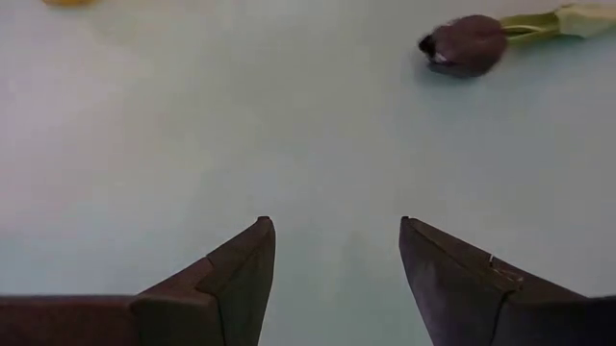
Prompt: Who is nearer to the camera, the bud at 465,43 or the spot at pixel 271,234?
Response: The spot at pixel 271,234

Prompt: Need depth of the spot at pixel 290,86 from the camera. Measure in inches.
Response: About 7.9 in

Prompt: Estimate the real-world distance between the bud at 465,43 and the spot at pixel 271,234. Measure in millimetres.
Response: About 155 mm

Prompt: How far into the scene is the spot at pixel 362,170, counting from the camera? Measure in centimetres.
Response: About 18.5 cm

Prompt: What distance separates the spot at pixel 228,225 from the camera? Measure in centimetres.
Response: About 17.9 cm

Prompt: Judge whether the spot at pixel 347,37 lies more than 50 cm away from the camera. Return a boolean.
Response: False

